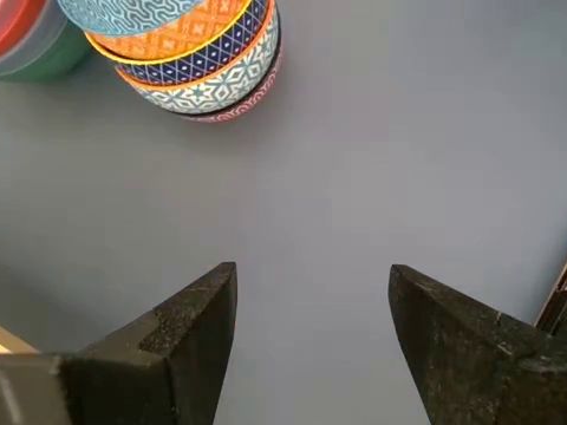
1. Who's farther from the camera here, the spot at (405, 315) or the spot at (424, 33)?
spot at (424, 33)
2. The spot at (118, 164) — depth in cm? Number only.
34.3
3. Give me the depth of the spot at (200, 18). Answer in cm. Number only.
20.3
